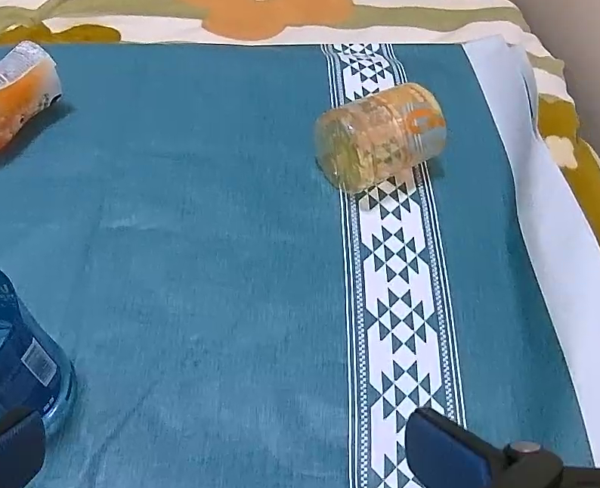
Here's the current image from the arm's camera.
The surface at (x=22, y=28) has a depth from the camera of 78.5 cm.
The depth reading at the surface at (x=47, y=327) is 31.0 cm.
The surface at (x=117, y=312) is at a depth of 32.1 cm.
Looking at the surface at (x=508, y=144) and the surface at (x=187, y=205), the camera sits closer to the surface at (x=187, y=205).
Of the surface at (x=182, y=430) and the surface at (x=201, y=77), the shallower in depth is the surface at (x=182, y=430).
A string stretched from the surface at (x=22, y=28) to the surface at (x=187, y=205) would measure 63.9 cm.
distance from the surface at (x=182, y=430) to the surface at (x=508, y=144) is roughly 33.0 cm
